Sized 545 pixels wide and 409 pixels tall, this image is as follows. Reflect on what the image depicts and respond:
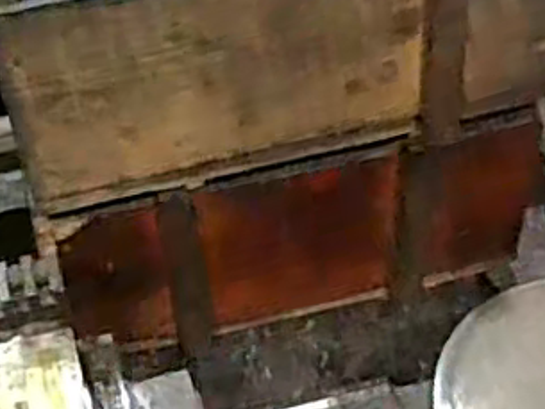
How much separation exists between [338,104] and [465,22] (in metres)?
0.091

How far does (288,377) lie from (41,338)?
230 mm

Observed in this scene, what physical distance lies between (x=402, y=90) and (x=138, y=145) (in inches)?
6.74

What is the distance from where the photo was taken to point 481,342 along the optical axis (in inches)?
23.55

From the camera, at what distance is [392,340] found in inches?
30.83

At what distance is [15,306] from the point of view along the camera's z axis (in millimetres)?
589

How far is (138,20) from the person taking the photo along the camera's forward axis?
1.834 feet

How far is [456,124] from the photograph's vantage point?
65.7cm

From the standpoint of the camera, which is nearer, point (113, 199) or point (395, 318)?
point (113, 199)

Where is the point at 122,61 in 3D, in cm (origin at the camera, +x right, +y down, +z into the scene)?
(-8.7, -8.2, 57.2)

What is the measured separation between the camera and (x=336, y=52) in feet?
2.006

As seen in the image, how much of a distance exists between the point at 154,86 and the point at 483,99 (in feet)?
0.704

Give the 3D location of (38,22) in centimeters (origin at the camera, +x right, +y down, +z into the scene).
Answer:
(-12.9, -10.0, 54.3)

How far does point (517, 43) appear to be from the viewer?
0.641 m

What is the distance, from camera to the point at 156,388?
0.577 meters

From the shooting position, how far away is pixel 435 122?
653 mm

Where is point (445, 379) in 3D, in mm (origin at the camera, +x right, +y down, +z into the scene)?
(97, 99, 580)

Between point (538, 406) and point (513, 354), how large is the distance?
37mm

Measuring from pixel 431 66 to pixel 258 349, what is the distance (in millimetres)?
260
